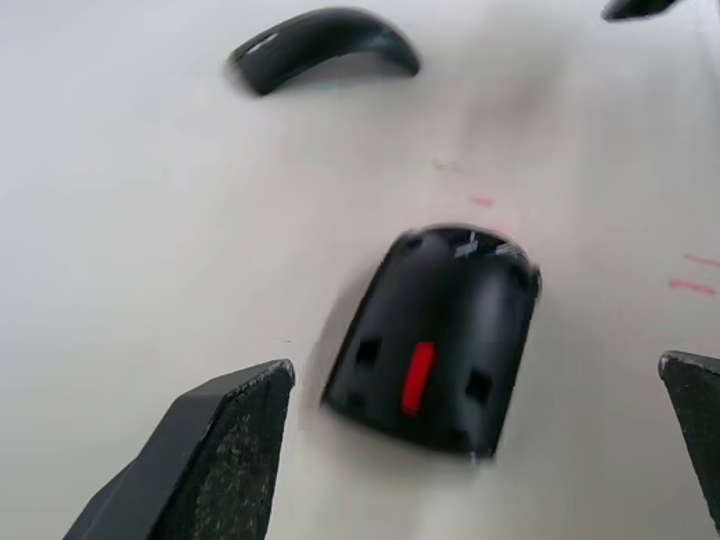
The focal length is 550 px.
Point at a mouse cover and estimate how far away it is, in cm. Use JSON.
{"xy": [424, 369], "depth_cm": 16.8}
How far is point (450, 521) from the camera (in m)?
0.161
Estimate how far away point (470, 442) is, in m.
0.162
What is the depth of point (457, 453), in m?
0.163
